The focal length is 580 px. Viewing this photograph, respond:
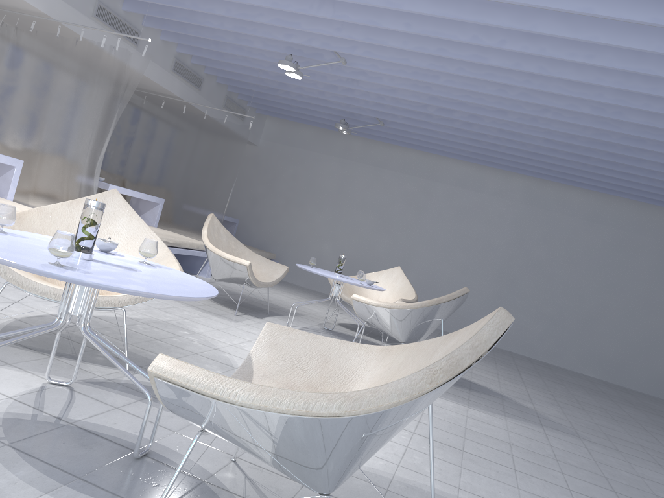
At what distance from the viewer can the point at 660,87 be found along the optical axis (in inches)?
162

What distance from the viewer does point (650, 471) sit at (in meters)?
3.48

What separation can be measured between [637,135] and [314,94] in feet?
11.8

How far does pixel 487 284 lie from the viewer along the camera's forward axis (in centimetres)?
847

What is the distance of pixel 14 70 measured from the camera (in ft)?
16.4

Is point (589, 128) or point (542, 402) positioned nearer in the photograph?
point (542, 402)

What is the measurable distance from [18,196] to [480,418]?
409cm

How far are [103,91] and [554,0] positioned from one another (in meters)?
3.46

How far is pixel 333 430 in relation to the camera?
3.85 ft

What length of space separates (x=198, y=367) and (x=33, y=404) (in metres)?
1.06

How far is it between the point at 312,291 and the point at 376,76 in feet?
13.1

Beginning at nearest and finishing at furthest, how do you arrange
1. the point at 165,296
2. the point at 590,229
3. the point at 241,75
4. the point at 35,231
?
the point at 165,296, the point at 35,231, the point at 241,75, the point at 590,229

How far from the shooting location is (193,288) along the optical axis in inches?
72.4

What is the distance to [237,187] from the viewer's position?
9581 millimetres

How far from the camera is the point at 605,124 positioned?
16.9 ft

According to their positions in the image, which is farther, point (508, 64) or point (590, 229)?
point (590, 229)

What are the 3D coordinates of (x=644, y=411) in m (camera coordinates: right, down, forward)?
(3.28, 1.71, 6.04)

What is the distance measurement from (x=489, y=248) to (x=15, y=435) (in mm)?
7565

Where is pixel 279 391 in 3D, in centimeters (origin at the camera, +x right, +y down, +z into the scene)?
(-10, 29, 115)

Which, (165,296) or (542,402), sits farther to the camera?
(542,402)

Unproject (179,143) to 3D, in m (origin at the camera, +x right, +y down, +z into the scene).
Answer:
(-1.86, -1.29, 7.03)

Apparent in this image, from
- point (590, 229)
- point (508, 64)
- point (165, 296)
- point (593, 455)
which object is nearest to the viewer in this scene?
point (165, 296)

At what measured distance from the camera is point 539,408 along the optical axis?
4.49 meters
